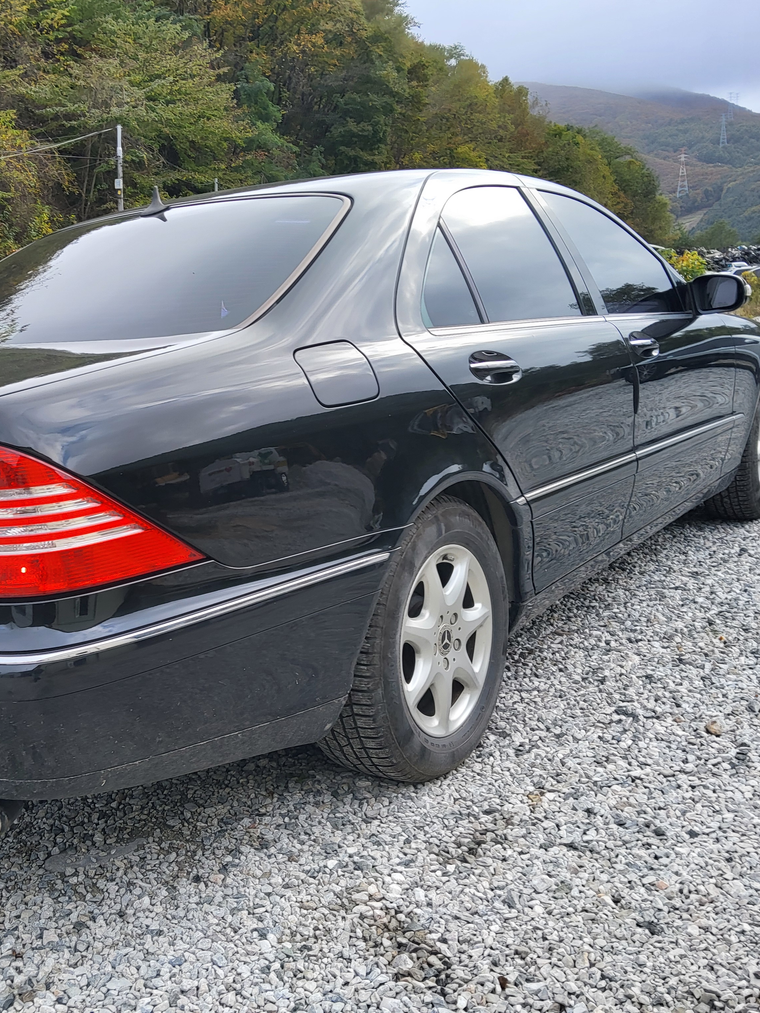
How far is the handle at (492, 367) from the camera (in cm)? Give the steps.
Endpoints: (468, 362), (521, 373)
Physical size ≈ 12.5 cm
Size in the image = √((521 - 468)² + (373 - 362)²) = 54 px
Focal length ≈ 1010 px
Depth = focal length × physical size / size in the image = 1010 × 12.5 / 54 = 233.8 cm
